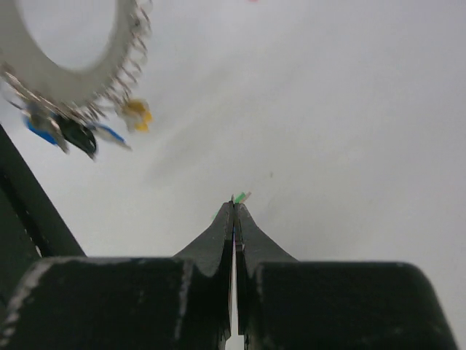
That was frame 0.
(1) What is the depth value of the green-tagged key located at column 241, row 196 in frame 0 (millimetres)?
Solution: 382 mm.
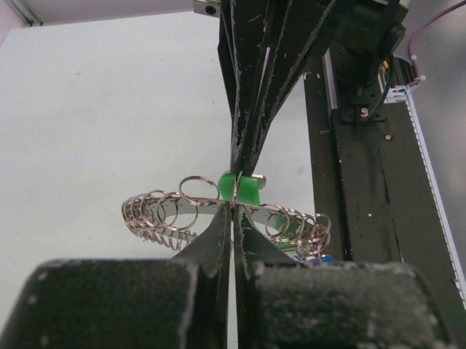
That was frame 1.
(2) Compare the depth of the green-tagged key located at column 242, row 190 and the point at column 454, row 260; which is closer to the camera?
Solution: The green-tagged key located at column 242, row 190.
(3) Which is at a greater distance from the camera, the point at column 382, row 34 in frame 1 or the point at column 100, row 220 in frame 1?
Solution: The point at column 100, row 220 in frame 1.
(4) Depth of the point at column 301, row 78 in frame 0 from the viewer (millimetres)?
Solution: 445 mm.
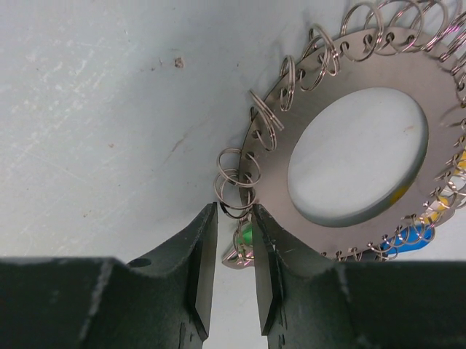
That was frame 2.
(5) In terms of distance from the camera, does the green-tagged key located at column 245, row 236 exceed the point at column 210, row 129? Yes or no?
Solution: Yes.
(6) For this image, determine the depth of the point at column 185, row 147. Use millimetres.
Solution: 139 mm.
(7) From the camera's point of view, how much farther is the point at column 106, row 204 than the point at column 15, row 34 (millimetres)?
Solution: 42 mm.
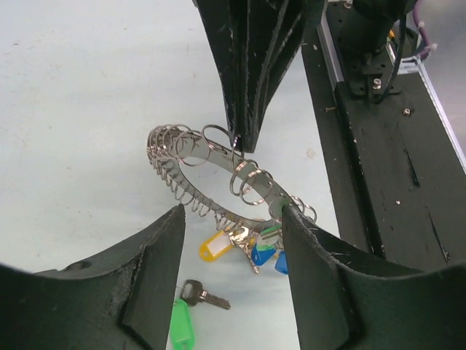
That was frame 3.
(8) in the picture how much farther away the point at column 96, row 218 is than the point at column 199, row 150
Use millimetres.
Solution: 146 mm.
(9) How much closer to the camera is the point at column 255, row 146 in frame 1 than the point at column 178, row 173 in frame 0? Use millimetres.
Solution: 248 mm.
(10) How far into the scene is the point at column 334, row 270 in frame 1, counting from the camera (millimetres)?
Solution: 34 mm.
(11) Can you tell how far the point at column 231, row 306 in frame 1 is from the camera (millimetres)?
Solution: 86 mm.
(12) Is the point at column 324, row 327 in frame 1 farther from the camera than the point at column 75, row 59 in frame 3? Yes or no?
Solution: No.
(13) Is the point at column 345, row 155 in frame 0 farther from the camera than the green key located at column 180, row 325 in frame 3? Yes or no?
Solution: Yes.
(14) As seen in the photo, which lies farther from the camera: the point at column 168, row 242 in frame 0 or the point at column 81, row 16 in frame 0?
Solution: The point at column 81, row 16 in frame 0.
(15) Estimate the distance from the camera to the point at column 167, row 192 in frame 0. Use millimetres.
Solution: 384 mm.
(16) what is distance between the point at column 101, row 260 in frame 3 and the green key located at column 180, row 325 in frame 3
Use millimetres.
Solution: 233 mm.
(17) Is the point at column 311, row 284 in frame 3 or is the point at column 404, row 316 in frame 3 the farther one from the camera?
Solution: The point at column 311, row 284 in frame 3.
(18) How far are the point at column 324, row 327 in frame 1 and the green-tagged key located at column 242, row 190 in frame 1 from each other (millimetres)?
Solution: 141 mm.
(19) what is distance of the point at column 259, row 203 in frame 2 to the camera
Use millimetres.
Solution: 165 mm.
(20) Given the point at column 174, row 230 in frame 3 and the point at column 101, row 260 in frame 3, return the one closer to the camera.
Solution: The point at column 101, row 260 in frame 3.
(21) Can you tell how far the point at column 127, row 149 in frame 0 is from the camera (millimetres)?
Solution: 403 mm.
